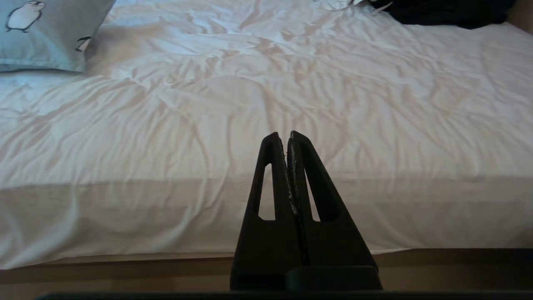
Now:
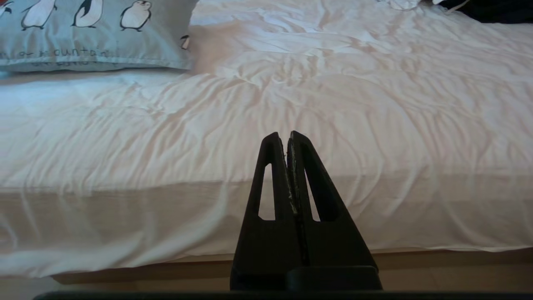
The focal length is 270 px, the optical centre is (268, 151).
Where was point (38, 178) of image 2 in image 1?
out of view
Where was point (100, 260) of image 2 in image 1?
out of view
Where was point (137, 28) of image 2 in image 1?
[23, 29]
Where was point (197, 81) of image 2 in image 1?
[83, 83]
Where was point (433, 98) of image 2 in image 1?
[307, 101]
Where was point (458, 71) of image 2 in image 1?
[348, 73]
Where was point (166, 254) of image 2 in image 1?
[36, 255]
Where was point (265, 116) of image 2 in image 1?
[130, 119]
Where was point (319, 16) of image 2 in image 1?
[245, 17]
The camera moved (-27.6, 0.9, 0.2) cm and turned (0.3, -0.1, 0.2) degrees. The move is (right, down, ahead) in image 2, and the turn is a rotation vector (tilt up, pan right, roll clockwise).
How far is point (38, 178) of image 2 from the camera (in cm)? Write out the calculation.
Match in image 1: out of view, so can't triangulate
Depth ≈ 48.2 cm
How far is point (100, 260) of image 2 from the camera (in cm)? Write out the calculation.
Match in image 1: out of view, so can't triangulate
Depth ≈ 58.0 cm
